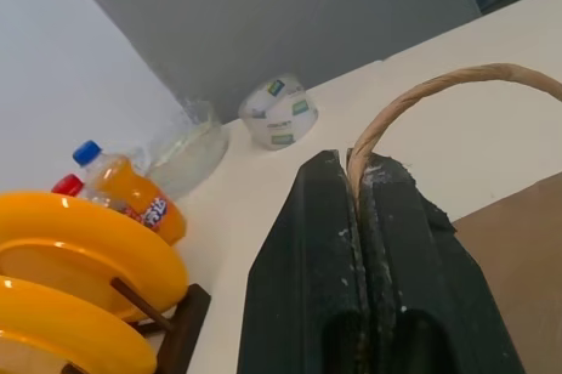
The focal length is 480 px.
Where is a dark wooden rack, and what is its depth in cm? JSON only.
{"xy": [180, 329], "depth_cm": 41.7}
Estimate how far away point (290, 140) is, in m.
0.606
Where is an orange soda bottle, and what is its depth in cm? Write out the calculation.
Location: (109, 174)
Edge pixels: (76, 149), (185, 227)
Apparent span = √((185 − 76)² + (227 − 149)²) = 134 px
Actual span ≈ 15.4 cm
Depth = focal length × actual span ÷ apparent span = 480 × 15.4 ÷ 134 = 55.2 cm
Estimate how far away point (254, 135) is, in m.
0.637
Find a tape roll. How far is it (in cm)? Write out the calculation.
Location: (277, 113)
Edge pixels: (250, 132), (307, 94)
Apparent span = √((307 − 250)² + (132 − 94)²) = 69 px
Actual span ≈ 8.7 cm
Depth = focal length × actual span ÷ apparent span = 480 × 8.7 ÷ 69 = 60.5 cm
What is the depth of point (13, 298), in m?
0.299
